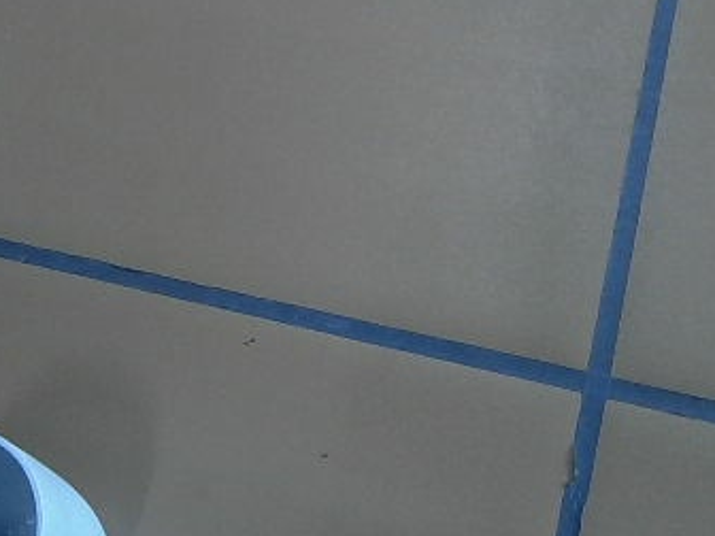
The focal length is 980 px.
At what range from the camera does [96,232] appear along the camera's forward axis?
498 millimetres

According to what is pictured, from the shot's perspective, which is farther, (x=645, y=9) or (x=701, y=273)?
(x=645, y=9)

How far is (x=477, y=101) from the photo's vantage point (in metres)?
0.50

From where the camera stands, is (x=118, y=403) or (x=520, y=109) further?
(x=520, y=109)

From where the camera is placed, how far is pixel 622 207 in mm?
471

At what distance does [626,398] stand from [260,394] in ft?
0.54

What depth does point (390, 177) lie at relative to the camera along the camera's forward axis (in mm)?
491

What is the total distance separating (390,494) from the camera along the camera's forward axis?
435 mm

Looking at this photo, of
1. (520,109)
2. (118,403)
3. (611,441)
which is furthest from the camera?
(520,109)

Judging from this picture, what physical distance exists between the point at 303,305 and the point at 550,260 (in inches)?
4.66

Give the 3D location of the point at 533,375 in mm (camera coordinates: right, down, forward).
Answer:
(79, 48, 447)

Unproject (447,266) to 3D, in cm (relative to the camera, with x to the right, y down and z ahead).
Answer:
(4.3, -0.1, 47.0)

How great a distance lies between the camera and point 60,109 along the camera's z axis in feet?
1.73

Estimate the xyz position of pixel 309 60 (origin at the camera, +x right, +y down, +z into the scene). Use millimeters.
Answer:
(-26, -111, 521)

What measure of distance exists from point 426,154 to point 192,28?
154mm

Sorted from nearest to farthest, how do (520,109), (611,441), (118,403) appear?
(611,441)
(118,403)
(520,109)

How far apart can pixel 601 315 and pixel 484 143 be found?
0.340 feet

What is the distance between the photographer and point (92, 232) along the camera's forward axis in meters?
0.50

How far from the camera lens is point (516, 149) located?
0.49 metres

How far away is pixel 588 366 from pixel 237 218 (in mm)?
183

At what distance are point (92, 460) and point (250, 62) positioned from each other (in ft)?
0.72

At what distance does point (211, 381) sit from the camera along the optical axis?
462 millimetres

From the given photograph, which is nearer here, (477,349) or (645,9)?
(477,349)
